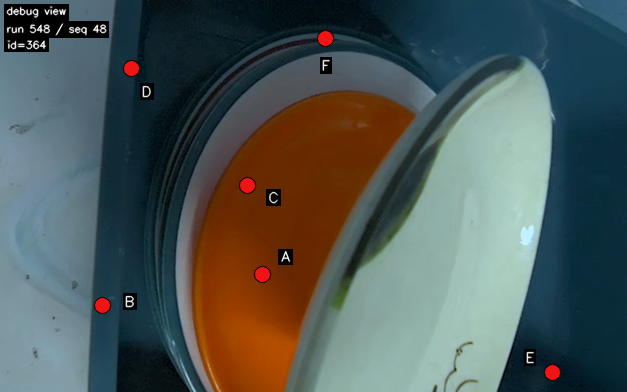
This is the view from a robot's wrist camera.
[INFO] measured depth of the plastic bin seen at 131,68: 13.7 cm
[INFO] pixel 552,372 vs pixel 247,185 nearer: pixel 247,185
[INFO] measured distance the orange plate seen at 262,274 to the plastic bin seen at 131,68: 8.4 cm
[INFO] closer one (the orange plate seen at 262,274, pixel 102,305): pixel 102,305
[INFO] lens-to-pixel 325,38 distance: 21.3 cm
